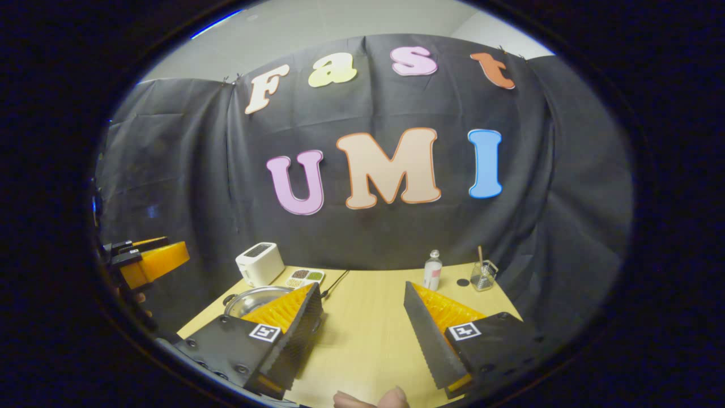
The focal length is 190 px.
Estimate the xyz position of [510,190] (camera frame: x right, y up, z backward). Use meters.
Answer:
(0.630, 0.086, -0.591)

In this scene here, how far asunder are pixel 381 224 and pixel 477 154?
0.51 m

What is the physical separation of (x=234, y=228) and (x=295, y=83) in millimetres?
925

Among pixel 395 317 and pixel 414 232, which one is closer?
pixel 395 317

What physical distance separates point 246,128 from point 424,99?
84.2cm

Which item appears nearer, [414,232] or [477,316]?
[477,316]

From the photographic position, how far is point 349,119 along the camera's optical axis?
634 millimetres

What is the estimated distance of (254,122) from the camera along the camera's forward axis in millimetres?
682

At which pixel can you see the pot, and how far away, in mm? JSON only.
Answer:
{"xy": [248, 300], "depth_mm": 432}

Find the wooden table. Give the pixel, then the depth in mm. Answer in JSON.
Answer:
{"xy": [368, 328], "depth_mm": 449}

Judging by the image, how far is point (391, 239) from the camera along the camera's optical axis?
2.416 feet

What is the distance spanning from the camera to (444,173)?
2.059 feet

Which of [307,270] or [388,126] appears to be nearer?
[388,126]

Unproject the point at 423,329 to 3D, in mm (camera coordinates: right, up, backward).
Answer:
(36, -83, -83)

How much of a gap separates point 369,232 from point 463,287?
467 millimetres

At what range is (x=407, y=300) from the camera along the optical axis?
131 millimetres

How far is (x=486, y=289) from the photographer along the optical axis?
1.666 ft

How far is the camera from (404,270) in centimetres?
76.5

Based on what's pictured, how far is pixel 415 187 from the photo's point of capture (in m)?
0.66
